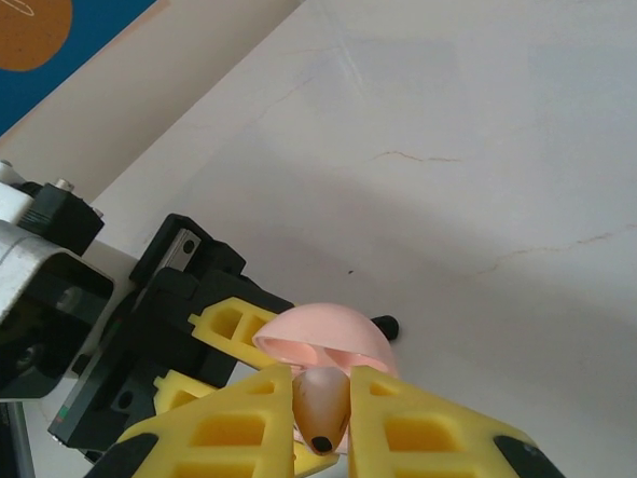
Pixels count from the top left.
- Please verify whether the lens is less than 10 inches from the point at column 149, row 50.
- Nope
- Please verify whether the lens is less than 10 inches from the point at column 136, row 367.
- Yep
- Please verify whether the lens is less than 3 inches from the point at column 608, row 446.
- Nope
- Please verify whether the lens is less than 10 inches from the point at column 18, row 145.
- Nope
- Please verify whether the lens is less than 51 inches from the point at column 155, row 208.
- Yep
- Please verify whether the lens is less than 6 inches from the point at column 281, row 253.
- Nope
